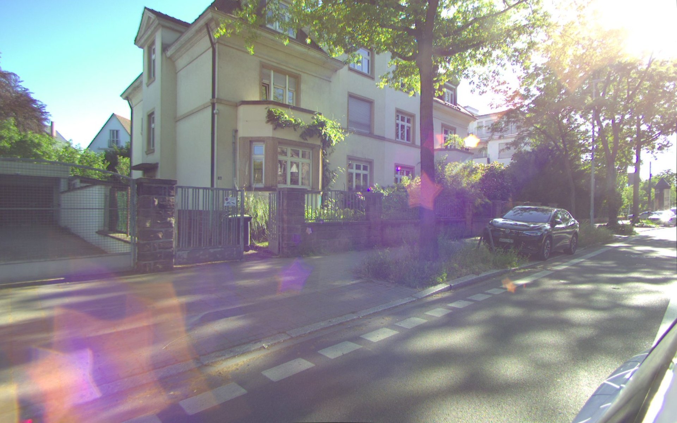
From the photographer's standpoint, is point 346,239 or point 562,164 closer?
point 346,239

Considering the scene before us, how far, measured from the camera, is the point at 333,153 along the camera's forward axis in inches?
678

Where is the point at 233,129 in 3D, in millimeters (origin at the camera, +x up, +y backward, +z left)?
(2908, -13484, 3863)

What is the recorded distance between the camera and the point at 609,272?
333 inches

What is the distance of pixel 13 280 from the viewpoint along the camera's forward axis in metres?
5.70

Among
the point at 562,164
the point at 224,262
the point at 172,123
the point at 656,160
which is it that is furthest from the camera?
the point at 656,160

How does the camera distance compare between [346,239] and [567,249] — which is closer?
[346,239]

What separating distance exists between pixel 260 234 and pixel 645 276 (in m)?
10.4

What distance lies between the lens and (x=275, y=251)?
32.0ft

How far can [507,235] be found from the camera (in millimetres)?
10924

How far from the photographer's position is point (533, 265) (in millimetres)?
9813

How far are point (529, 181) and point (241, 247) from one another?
2383 centimetres

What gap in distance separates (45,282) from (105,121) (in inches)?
2247

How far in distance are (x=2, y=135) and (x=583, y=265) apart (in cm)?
3353

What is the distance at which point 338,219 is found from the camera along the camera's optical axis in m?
11.7

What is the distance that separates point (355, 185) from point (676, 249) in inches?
515

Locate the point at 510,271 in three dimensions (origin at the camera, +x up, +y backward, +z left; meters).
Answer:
(-1.52, -8.60, -4.34)

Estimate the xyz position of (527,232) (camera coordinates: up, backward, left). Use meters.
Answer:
(-0.73, -10.63, -5.88)

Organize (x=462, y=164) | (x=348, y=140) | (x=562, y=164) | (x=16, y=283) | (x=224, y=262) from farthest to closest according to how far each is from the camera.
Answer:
1. (x=562, y=164)
2. (x=462, y=164)
3. (x=348, y=140)
4. (x=224, y=262)
5. (x=16, y=283)

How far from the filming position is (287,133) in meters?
13.8

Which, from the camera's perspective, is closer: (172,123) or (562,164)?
(172,123)

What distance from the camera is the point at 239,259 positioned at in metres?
8.43

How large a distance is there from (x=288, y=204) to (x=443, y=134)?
1838cm
